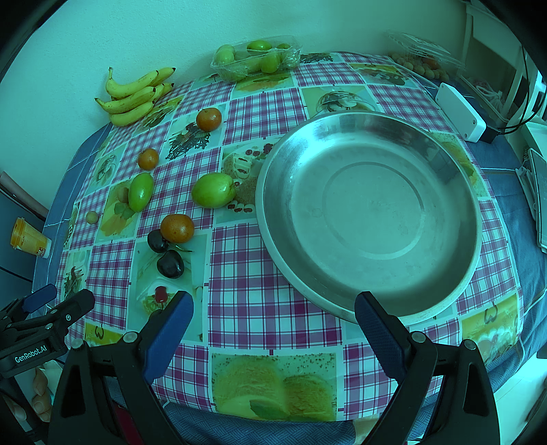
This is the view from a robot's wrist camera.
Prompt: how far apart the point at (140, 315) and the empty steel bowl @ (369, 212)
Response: 11.1 in

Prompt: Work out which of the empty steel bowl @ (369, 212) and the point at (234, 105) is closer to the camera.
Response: the empty steel bowl @ (369, 212)

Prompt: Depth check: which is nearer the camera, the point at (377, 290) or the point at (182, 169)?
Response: the point at (377, 290)

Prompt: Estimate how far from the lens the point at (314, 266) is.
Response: 7.2 in

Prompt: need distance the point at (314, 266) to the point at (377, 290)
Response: 2.5 in

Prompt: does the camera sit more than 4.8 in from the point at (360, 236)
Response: yes

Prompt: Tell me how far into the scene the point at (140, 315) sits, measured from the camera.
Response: 7.9 in

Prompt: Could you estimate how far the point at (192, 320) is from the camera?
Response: 7.4 in

